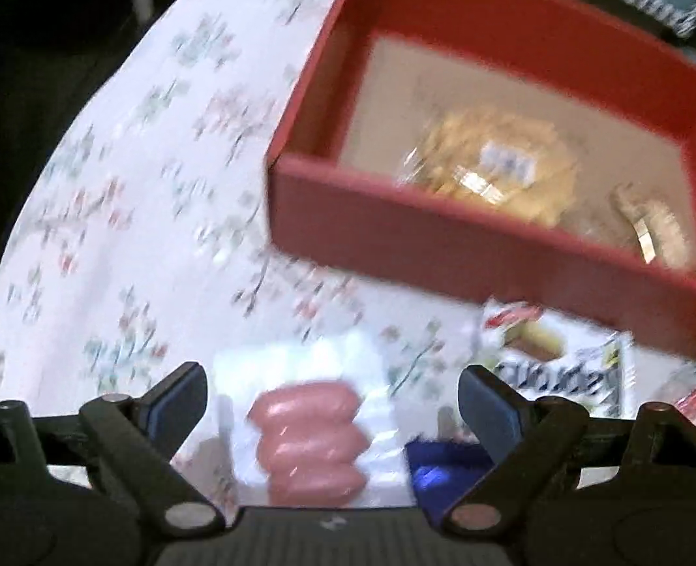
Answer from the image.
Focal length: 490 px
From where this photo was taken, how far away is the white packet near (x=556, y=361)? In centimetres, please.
Looks like 20.0 centimetres.
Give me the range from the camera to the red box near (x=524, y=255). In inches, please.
I'd estimate 6.9 inches.
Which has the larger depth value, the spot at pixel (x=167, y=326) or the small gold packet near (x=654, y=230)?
The small gold packet near (x=654, y=230), it's more distant.
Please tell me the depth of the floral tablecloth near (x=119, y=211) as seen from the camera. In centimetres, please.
21.7 centimetres or so.
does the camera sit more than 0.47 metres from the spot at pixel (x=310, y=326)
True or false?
False.
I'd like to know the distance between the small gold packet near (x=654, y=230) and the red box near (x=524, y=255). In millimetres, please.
Straight line: 133 millimetres.
